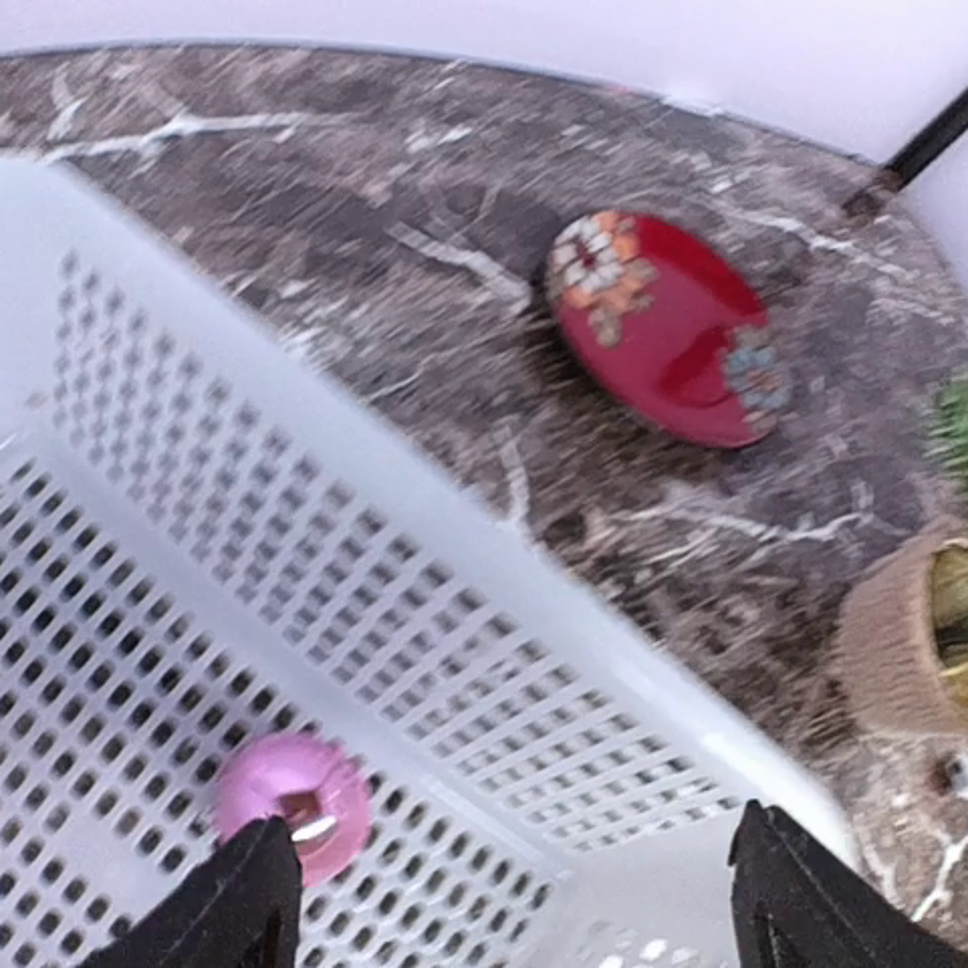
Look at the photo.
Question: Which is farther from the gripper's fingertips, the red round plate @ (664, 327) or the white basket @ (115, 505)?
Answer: The red round plate.

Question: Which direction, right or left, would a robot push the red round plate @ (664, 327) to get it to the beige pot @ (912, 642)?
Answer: Right.

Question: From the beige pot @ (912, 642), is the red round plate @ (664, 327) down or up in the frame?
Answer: Up.

